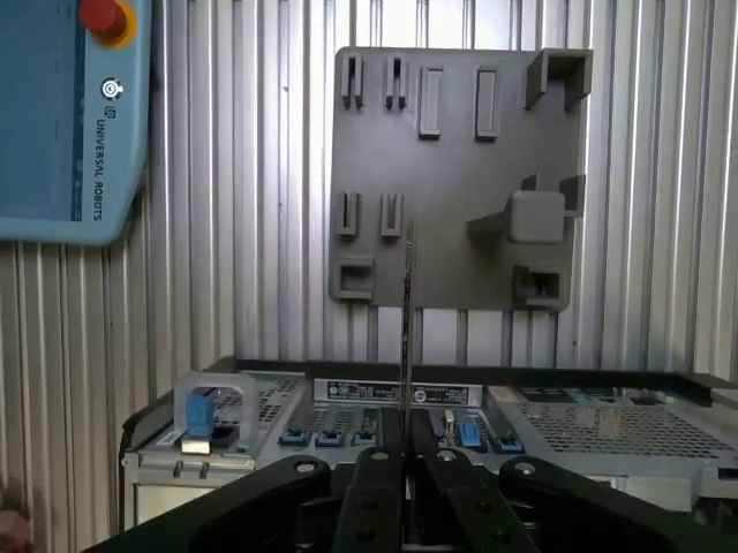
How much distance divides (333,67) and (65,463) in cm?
43.2

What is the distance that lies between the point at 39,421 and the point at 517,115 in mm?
504

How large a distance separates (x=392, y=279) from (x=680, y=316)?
0.255m

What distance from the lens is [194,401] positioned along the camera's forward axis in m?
0.242

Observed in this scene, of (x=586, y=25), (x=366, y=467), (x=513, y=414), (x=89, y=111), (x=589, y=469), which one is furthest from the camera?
(x=586, y=25)

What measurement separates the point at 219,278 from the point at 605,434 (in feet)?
1.048

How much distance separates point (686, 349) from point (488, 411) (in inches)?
7.67

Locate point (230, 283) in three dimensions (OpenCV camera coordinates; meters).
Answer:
(-0.122, 0.002, 0.400)

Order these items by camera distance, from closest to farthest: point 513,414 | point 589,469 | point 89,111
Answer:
point 589,469
point 513,414
point 89,111

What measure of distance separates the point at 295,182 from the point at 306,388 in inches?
6.88

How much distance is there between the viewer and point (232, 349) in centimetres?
40.4

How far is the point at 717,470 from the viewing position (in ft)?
0.795

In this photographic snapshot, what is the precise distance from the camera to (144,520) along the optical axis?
241mm

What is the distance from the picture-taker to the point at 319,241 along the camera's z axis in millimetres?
396

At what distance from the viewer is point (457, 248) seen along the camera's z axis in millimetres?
387

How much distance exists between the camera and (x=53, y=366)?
40.8 cm

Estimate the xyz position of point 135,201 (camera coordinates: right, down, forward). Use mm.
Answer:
(-205, -71, 397)

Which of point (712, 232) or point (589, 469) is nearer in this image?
point (589, 469)

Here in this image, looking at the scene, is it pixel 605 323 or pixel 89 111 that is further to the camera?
pixel 605 323

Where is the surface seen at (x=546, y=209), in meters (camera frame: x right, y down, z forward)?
(0.097, -0.040, 0.247)

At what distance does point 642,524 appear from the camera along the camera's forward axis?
0.257 feet

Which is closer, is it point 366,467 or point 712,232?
point 366,467

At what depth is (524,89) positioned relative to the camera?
37.6cm
